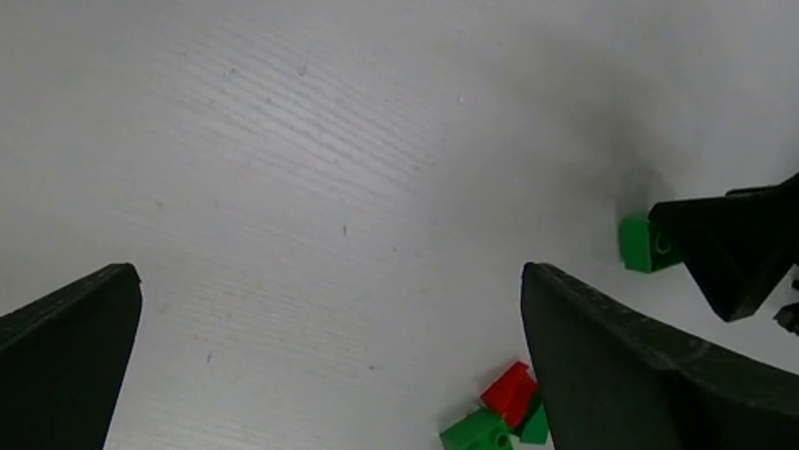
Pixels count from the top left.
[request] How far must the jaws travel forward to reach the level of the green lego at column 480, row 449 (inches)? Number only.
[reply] 1.3
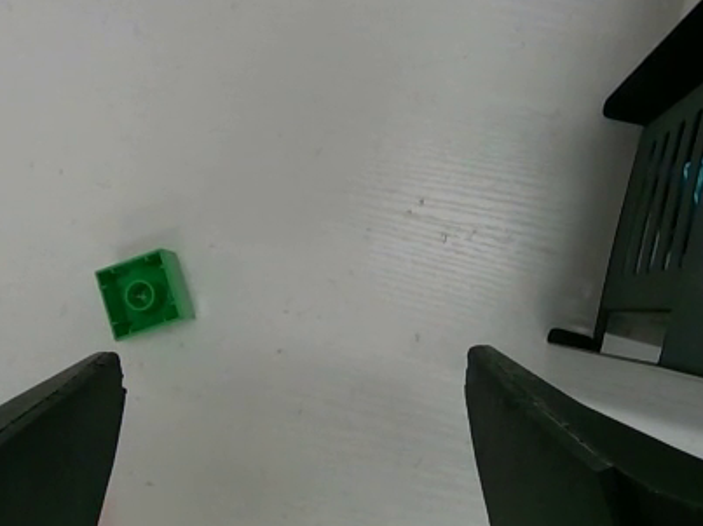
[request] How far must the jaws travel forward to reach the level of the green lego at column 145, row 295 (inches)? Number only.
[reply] 4.1
